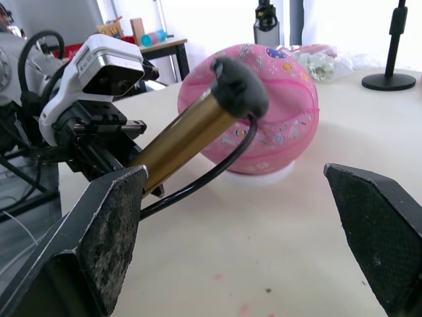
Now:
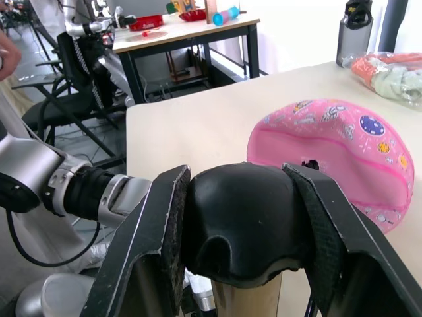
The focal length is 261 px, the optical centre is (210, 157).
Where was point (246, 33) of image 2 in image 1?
[176, 52]
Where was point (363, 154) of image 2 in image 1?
[273, 76]
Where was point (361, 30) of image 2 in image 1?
[271, 31]
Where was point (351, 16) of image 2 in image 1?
[261, 19]
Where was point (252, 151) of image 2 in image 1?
[180, 106]
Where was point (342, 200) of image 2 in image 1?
on the gripper
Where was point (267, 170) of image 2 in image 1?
moved
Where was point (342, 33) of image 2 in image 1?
[257, 35]
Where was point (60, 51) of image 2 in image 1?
out of view
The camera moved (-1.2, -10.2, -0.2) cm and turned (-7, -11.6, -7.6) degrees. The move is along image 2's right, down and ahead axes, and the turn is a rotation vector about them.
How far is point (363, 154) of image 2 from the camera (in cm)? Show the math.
In image 1: (273, 76)
Lens distortion: small
With the camera's turn undone = (273, 76) rotated by (7, 11.6, 7.6) degrees = (351, 45)
Parallax in y = 45 - 154 = -109 px
Pixels from centre = 45 - 157 = -112 px
Depth = (focal length * move down - pixels from centre * move ahead) / parallax = (261 * (-10.2) - (-112) * (-0.2)) / (-109) = (-2662.2 - 22.4) / (-109) = -2684.6 / (-109) = 24.6 cm
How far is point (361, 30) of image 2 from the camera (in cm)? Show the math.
In image 1: (271, 31)
Lens distortion: small
With the camera's turn undone = (271, 31) rotated by (7, 11.6, 7.6) degrees = (359, -9)
Parallax in y = -9 - 30 = -39 px
Pixels from centre = -9 - 157 = -166 px
Depth = (focal length * move down - pixels from centre * move ahead) / parallax = (261 * (-10.2) - (-166) * (-0.2)) / (-39) = (-2662.2 - 33.2) / (-39) = -2695.4 / (-39) = 69.1 cm
